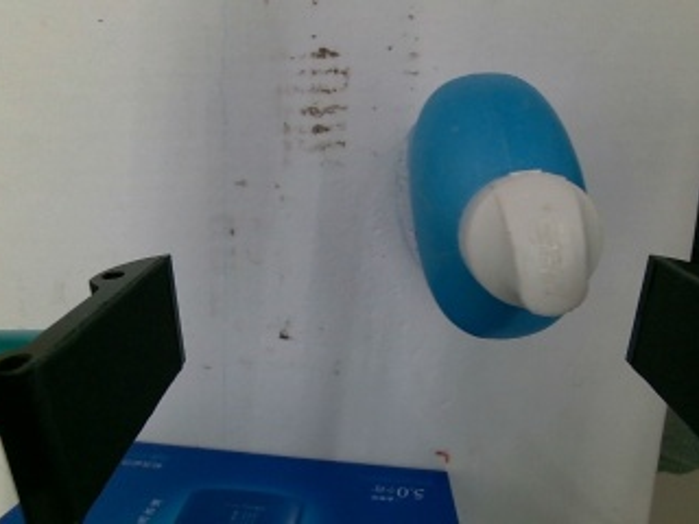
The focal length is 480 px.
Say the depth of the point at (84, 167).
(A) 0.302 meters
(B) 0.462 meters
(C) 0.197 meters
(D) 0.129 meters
(A)
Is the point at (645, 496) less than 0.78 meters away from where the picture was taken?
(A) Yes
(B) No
(A)
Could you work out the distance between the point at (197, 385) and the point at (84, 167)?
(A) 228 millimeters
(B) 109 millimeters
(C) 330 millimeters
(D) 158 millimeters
(D)
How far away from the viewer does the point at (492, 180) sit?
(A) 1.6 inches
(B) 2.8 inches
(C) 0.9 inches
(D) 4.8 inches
(D)
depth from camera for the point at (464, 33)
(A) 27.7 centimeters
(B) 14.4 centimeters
(A)
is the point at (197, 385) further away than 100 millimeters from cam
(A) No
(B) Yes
(B)
